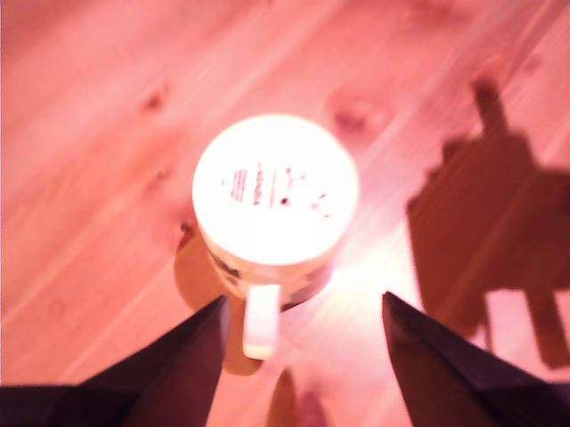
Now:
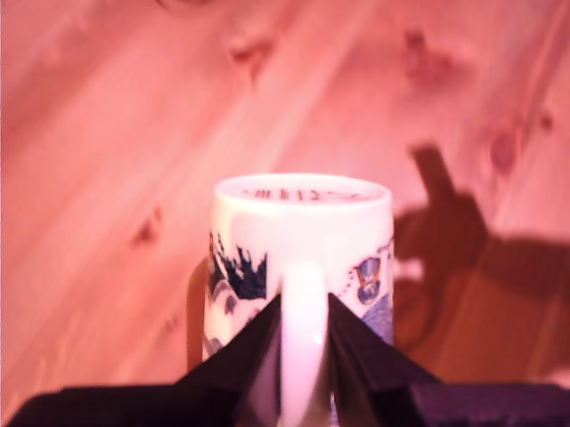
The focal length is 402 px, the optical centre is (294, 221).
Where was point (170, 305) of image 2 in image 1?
[166, 164]
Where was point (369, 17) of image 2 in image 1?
out of view
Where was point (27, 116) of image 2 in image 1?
out of view
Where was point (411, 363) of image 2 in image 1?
on the gripper
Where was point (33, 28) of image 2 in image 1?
out of view
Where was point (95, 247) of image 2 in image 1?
[108, 106]
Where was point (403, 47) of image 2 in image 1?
out of view
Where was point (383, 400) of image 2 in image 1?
on the gripper
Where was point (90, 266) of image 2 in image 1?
[101, 120]
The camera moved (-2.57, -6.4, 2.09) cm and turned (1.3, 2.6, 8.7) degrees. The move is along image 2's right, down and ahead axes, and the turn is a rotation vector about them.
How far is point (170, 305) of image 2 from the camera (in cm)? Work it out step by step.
Match in image 1: (166, 164)
Lens distortion: small
Corrected for the turn = (166, 164) rotated by (-1.3, -2.6, -8.7) degrees = (139, 194)
Parallax in y = 194 − 305 = -111 px
Pixels from centre = 194 − 221 = -27 px
Depth = (focal length × move down − pixels from centre × move ahead) / parallax = (402 × (-6.4) − (-27) × 2.09) / (-111) = (-2572.8 − (-56.43)) / (-111) = -2516.37 / (-111) = 22.7 cm
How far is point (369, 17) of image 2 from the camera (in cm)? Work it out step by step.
Match in image 1: out of view, so can't triangulate
Depth by eye ≈ 30.2 cm
